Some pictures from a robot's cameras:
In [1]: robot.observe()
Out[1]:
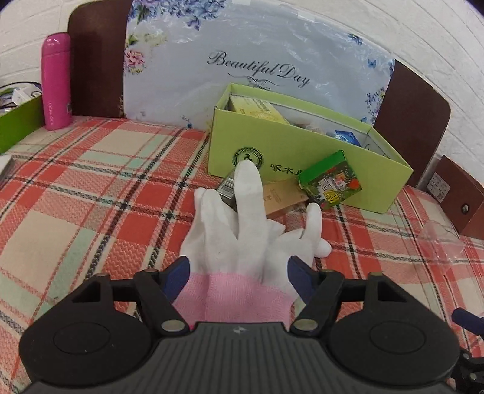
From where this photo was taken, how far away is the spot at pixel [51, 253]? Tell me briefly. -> Around 14.7cm.
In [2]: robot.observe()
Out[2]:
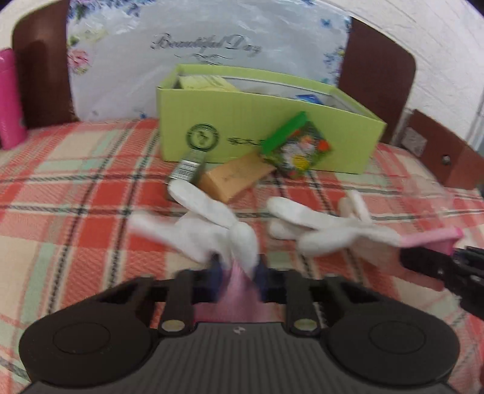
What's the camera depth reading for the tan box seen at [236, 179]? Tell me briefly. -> 19.5cm, roughly.
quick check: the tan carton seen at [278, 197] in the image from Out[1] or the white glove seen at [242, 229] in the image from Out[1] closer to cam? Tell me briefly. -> The white glove is closest.
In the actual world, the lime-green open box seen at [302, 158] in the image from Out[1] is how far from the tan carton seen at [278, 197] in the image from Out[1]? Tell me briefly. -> Somewhere around 6.3cm.
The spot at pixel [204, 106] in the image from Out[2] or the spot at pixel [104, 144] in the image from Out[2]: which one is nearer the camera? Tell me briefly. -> It's the spot at pixel [204, 106] in the image from Out[2].
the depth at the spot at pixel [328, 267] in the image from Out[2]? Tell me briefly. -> Its depth is about 17.6cm.
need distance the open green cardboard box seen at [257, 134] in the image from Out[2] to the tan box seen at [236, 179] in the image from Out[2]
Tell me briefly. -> I get 7.0cm.
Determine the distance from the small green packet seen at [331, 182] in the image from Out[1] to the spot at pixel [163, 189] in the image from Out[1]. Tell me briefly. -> Looks like 19.0cm.
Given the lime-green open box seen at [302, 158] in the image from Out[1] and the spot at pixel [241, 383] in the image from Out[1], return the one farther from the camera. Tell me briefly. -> Looks like the lime-green open box seen at [302, 158] in the image from Out[1].
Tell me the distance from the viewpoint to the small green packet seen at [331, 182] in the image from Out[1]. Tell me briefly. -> The small green packet seen at [331, 182] in the image from Out[1] sits about 24.2cm away.
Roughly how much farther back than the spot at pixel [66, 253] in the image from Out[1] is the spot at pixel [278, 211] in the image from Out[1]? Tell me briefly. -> 6.9cm more distance.
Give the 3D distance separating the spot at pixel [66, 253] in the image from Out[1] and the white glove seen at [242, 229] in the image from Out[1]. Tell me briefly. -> 16.0cm or so.
